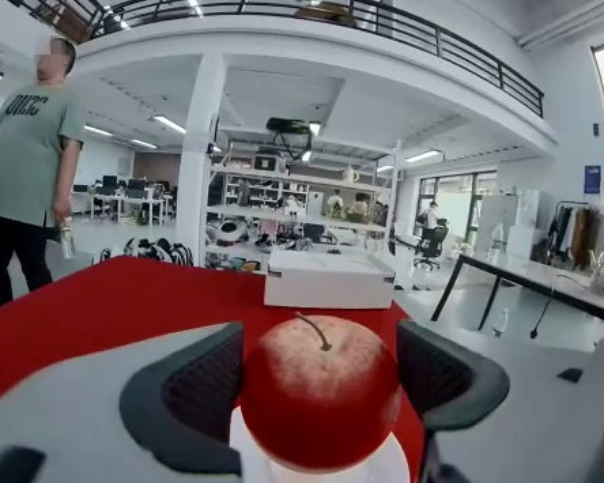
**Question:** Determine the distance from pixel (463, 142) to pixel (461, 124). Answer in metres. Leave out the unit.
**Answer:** 1.47

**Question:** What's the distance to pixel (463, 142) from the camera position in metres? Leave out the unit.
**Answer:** 3.33

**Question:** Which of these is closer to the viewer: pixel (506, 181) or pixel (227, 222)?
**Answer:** pixel (227, 222)

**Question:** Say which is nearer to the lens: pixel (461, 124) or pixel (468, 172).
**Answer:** pixel (461, 124)

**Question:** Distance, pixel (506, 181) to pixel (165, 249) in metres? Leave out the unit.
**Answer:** 5.99

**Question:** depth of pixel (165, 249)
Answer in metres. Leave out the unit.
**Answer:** 1.72

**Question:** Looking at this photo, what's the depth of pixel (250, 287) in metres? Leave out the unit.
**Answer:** 0.43

